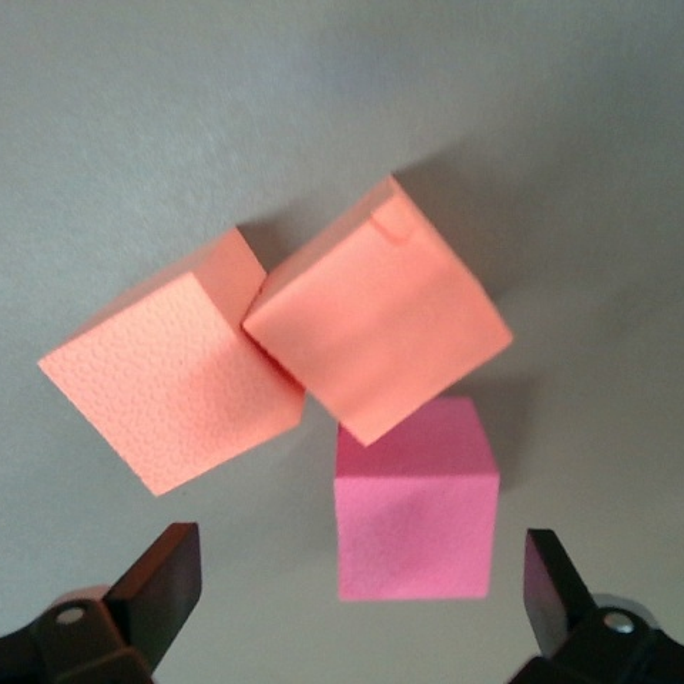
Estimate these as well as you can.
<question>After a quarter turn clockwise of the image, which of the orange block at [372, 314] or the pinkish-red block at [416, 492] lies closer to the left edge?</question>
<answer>The pinkish-red block.</answer>
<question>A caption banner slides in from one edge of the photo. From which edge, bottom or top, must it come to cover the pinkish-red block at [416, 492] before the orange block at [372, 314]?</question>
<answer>Bottom.</answer>
